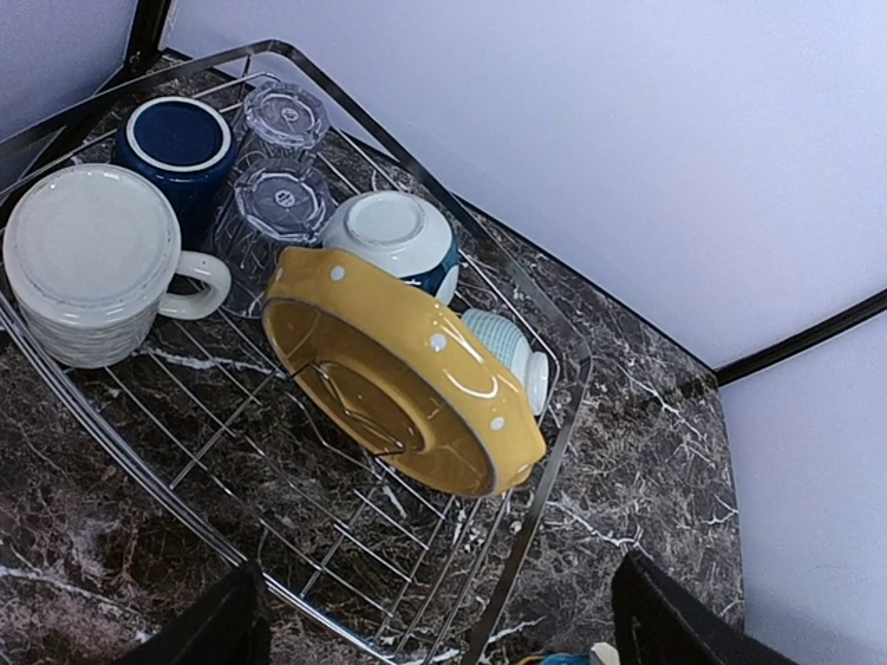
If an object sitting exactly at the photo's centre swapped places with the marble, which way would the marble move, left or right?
right
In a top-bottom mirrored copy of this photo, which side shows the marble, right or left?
left
